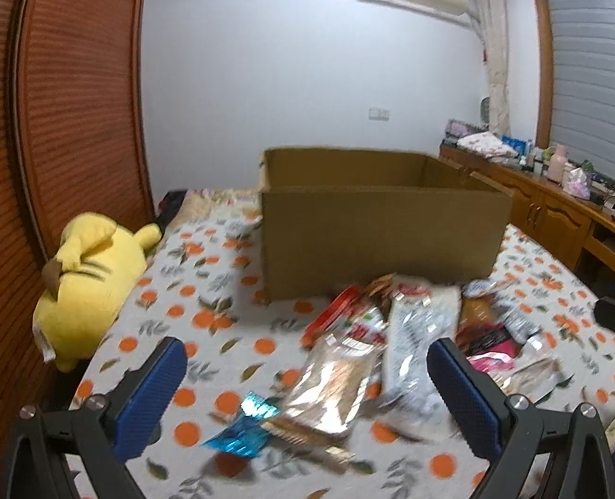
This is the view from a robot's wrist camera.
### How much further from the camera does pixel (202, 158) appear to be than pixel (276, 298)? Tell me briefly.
Around 1730 mm deeper.

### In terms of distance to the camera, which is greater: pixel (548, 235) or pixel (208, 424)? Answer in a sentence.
The more distant is pixel (548, 235).

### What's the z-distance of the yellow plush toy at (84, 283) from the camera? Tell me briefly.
391 mm.

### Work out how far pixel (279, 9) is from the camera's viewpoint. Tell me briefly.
Roughly 1553 mm.

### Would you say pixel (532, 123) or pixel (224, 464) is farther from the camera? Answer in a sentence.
That's pixel (532, 123).

